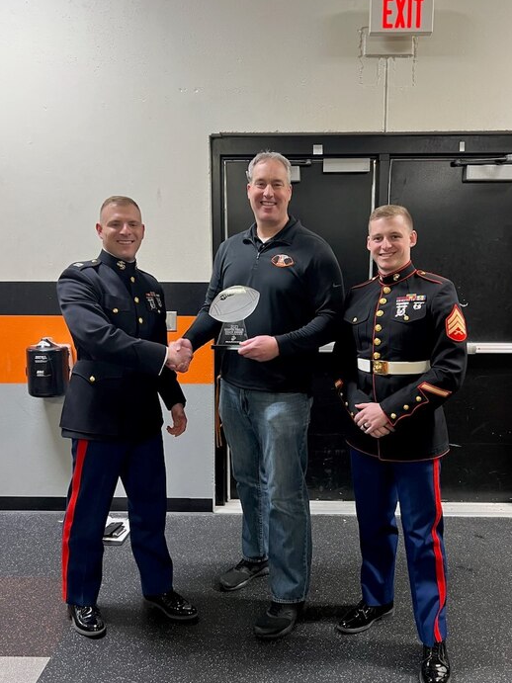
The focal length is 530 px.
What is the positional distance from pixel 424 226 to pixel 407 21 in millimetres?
1000

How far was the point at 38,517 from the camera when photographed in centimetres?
299

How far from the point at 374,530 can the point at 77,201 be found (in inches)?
88.1

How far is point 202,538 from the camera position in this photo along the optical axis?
2.72 m

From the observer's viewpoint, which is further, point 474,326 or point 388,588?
point 474,326

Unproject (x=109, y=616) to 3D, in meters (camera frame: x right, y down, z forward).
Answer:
(-0.58, 1.08, 2.08)

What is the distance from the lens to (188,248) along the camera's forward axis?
2.89 metres

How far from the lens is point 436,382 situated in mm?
1611

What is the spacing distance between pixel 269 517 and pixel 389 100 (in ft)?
7.04

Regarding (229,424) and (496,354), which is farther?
(496,354)

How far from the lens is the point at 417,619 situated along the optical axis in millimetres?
1729

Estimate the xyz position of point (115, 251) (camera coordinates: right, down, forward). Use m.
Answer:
(-0.51, -0.33, 1.96)

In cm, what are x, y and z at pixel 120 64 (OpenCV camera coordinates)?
(-70, -143, 279)

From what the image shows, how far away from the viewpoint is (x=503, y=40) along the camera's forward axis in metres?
2.66

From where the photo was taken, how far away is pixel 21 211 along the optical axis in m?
2.92

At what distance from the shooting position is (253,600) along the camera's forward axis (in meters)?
2.18

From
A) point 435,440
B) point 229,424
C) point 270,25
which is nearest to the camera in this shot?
point 435,440

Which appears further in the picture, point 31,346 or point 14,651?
point 31,346

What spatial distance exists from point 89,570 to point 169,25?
2595 mm

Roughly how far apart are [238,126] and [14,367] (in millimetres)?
1812

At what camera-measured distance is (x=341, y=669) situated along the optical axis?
69.4 inches

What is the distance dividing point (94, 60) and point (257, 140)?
36.7 inches

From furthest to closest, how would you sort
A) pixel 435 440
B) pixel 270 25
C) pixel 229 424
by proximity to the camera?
pixel 270 25, pixel 229 424, pixel 435 440
